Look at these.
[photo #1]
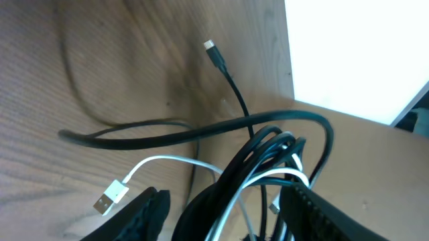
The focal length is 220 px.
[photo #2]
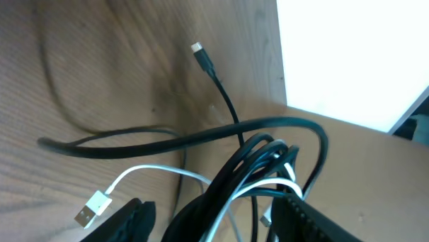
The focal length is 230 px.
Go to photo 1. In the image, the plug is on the left.
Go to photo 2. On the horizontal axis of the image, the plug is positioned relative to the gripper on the left.
